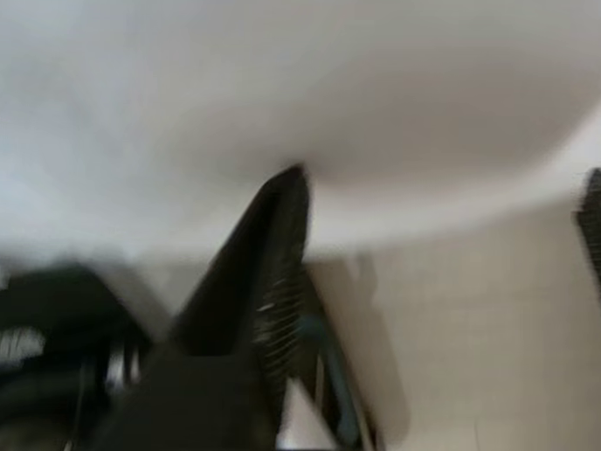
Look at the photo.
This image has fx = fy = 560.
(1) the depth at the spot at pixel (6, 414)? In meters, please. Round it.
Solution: Roughly 0.64m.
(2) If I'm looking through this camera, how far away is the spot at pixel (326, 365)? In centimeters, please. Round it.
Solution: It's about 57cm away.
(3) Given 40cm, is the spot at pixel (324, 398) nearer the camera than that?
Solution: no
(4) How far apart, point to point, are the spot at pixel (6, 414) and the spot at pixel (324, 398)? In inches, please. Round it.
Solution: ~13in
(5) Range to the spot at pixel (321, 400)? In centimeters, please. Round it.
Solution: 58cm from the camera.
